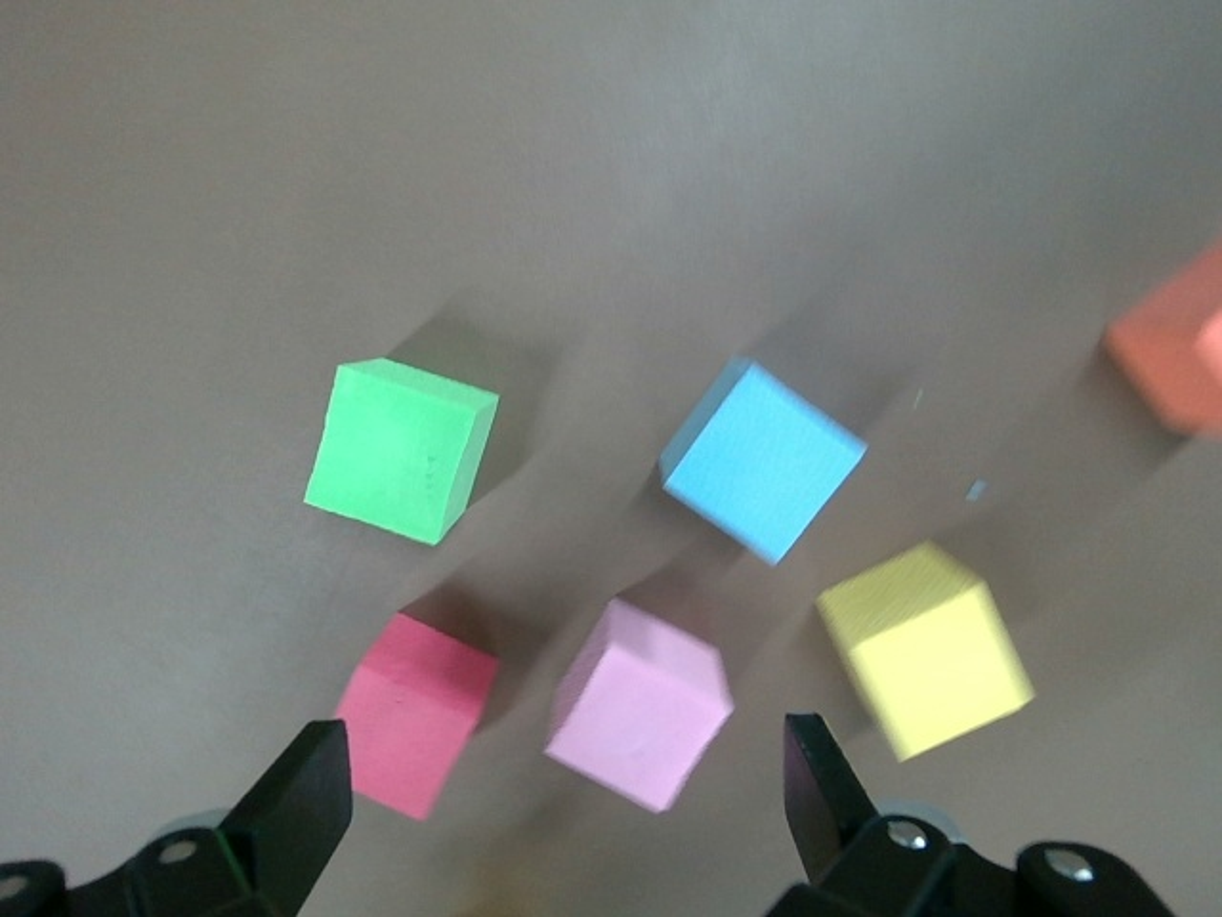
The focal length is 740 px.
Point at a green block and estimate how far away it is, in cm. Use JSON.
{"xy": [405, 438], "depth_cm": 30.3}
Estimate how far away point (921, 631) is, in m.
0.315
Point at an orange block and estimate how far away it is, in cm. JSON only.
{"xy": [1165, 342], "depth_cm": 31.3}
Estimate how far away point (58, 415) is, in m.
0.361
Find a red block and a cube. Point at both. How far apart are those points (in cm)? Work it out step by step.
Red block: at (417, 688), depth ≈ 33.1 cm
Cube: at (757, 459), depth ≈ 30.2 cm
Offset in the image plane ≈ 17.9 cm
Depth offset = 33.1 - 30.2 = 2.9 cm
Distance = sqrt(offset in the image plane^2 + depth offset^2) = sqrt(17.9^2 + 2.9^2) = 18.1 cm
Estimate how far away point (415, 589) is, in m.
0.379
